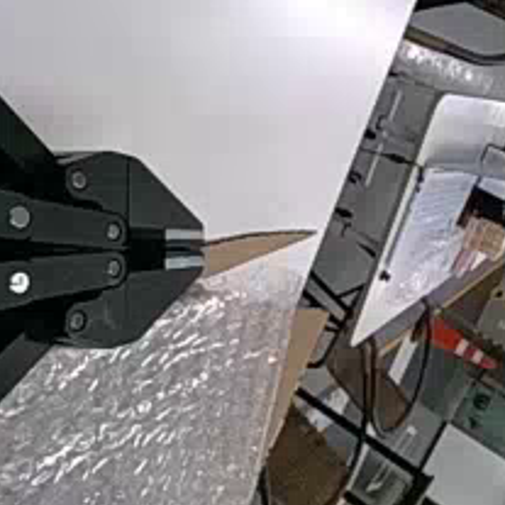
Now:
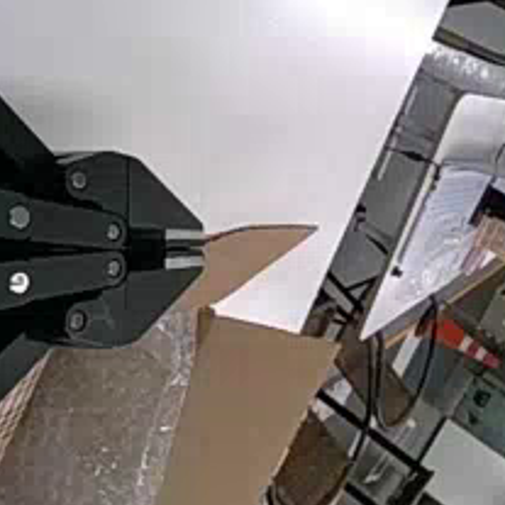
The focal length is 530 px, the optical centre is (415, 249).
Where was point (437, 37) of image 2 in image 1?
[416, 39]
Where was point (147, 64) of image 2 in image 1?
[103, 67]
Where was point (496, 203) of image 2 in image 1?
[483, 204]
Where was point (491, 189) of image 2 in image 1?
[477, 189]
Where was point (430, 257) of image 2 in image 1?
[418, 260]
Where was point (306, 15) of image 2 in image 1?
[269, 15]
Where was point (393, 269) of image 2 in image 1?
[381, 273]
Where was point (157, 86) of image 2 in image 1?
[115, 89]
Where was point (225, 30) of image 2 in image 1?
[184, 31]
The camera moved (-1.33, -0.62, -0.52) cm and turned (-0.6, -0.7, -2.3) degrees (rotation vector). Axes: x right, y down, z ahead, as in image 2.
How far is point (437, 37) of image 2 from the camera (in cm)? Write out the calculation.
In image 1: (416, 39)
Lens distortion: small
Corrected for the turn = (416, 39) rotated by (0.6, 0.7, 2.3) degrees = (431, 33)
Shift in x = 431 - 437 = -6 px, too small to triangulate
Estimated depth ~ 100.9 cm
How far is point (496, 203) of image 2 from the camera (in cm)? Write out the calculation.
In image 1: (483, 204)
Lens distortion: small
Corrected for the turn = (483, 204) rotated by (0.6, 0.7, 2.3) degrees = (492, 201)
Shift in x = 492 - 496 = -4 px, too small to triangulate
Estimated depth ~ 154.6 cm
